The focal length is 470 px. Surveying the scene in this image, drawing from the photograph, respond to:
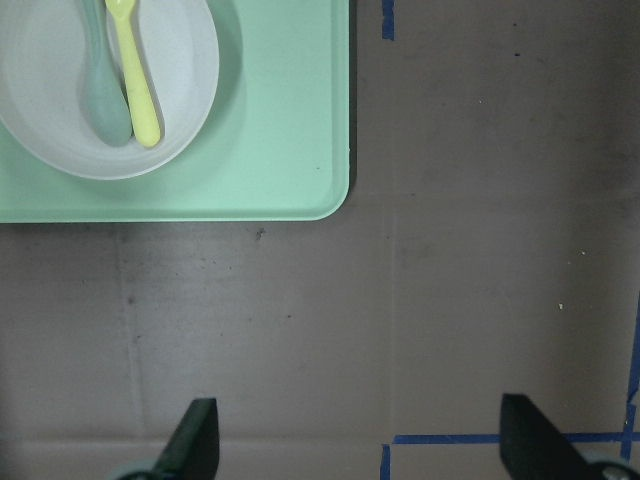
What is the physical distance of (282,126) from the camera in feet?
1.327

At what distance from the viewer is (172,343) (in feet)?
1.457

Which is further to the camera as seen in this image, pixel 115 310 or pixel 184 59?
pixel 115 310

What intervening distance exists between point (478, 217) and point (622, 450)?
280mm

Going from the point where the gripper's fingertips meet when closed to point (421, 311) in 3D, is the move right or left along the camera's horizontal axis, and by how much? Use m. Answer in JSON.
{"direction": "right", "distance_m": 0.081}

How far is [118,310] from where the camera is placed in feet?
1.442

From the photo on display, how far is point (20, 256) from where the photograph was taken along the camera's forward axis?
433mm

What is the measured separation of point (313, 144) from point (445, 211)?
13.2cm

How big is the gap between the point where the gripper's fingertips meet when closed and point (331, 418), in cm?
31.7

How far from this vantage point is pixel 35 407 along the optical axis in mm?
460

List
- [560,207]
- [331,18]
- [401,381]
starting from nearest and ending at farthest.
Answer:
[331,18], [560,207], [401,381]

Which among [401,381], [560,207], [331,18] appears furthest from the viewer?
[401,381]

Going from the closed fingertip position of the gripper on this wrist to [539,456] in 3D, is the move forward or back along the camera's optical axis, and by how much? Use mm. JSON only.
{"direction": "back", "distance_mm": 42}

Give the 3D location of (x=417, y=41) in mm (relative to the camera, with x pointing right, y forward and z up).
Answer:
(80, 391, 167)

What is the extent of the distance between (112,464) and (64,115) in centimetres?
34.3

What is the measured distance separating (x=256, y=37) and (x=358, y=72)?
91 millimetres

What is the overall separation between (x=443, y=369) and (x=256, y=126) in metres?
0.284

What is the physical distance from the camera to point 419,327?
436mm

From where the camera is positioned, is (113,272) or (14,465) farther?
(14,465)

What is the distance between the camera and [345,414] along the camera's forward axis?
454 millimetres

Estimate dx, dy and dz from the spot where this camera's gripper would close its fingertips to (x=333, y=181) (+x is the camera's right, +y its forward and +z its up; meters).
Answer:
(-0.002, 0.252, 0.110)

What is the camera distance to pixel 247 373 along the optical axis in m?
0.448

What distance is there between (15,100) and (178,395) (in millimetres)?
302

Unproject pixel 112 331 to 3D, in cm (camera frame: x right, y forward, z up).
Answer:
(-20.0, 44.3, -8.7)

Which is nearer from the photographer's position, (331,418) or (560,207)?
(560,207)

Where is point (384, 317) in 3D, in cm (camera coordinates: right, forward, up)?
(5.8, 43.5, -7.3)

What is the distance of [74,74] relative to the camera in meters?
0.398
